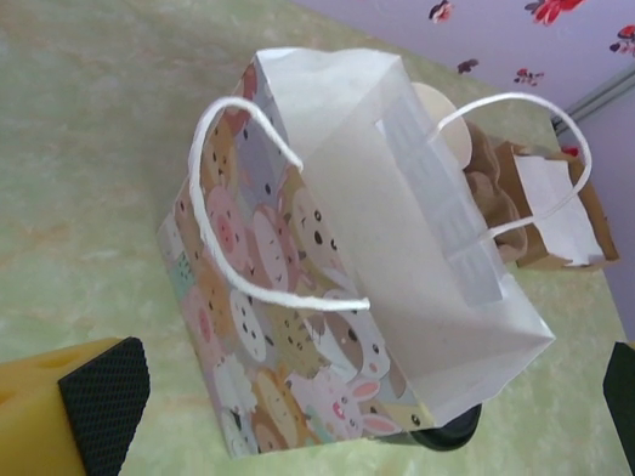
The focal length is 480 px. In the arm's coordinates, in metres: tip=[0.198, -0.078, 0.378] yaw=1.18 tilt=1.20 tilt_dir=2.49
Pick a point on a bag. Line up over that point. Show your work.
Bag: pixel (346, 259)
Going straight down, the gripper lands at: (100, 462)
Error right in the picture ~ 0.051 m
Error up in the picture ~ 0.072 m
Picture right, in the arm's axes = (cos(yaw), sin(yaw)) = (cos(1.18), sin(1.18)) = (0.381, 0.925)
Picture up, in the arm's axes = (-sin(yaw), cos(yaw)) = (-0.925, 0.381)
Move = error right * picture right + error up * picture up = 0.051 * (0.381, 0.925) + 0.072 * (-0.925, 0.381) = (-0.047, 0.075) m
New position = tip + move = (0.198, -0.078) + (-0.047, 0.075) = (0.151, -0.003) m
Distance to move = sqrt((-0.047)**2 + 0.075**2) = 0.089 m
Lined up before moving (within 0.02 m)? 0.089 >= 0.02, so no
